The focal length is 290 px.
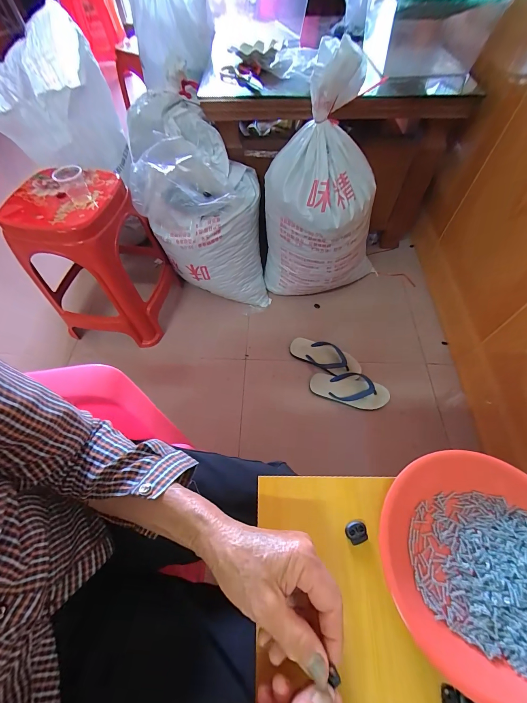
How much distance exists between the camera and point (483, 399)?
78.6 centimetres

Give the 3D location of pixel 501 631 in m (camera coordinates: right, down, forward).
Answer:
(0.210, 0.247, 0.259)

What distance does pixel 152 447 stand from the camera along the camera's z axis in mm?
336

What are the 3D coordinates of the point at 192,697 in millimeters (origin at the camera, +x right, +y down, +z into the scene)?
(-70, 340, 288)

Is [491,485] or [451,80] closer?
[491,485]

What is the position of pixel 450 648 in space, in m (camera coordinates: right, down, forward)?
(0.161, 0.255, 0.252)

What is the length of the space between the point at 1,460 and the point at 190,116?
93.4 centimetres

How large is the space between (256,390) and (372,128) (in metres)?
0.842

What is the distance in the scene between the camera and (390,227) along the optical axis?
119.3cm

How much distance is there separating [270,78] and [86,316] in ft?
2.748

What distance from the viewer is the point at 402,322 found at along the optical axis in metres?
1.028

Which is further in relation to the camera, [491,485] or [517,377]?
[517,377]

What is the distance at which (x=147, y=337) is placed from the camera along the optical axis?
0.968 m

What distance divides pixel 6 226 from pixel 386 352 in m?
1.098

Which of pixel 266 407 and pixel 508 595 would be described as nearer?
pixel 508 595

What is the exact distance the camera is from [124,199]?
768 millimetres

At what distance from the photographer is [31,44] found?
0.773 meters

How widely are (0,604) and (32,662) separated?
0.098 meters

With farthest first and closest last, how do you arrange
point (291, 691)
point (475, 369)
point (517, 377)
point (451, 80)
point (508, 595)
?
point (451, 80)
point (475, 369)
point (517, 377)
point (508, 595)
point (291, 691)

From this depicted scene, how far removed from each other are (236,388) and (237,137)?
74.6 centimetres

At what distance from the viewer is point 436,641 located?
0.832ft

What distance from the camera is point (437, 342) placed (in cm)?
98.4

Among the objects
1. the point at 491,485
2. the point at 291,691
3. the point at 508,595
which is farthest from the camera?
the point at 491,485
